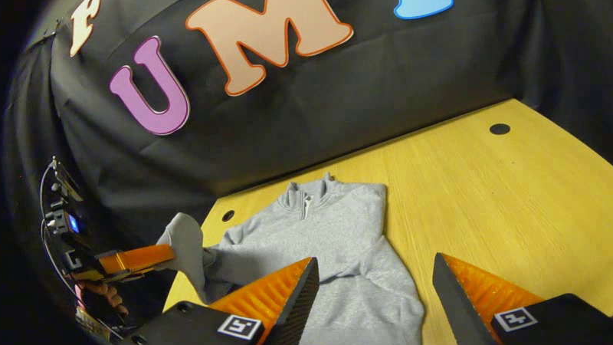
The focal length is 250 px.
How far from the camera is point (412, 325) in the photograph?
0.243 meters

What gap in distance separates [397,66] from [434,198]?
15.87 inches

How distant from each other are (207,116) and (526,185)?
0.814 m

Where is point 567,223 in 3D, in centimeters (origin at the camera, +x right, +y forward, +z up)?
(37.1, 20.0, -10.0)

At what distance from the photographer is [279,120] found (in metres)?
0.692

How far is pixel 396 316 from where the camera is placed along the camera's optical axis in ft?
0.889

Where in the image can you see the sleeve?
(185, 243)

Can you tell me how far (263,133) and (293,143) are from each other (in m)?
0.097

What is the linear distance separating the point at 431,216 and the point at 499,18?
27.14 inches

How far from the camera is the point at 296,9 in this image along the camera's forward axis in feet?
1.657

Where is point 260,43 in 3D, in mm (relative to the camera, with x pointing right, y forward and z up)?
(-143, 564, 376)

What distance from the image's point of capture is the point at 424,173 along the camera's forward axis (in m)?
0.484

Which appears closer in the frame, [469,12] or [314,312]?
[314,312]

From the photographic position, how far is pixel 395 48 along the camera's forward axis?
53.2 centimetres

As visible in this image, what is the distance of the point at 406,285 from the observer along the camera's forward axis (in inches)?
11.80

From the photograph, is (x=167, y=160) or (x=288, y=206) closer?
(x=288, y=206)

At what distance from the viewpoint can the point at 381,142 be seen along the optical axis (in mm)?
689

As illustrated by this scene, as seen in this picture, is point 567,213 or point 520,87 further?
point 520,87
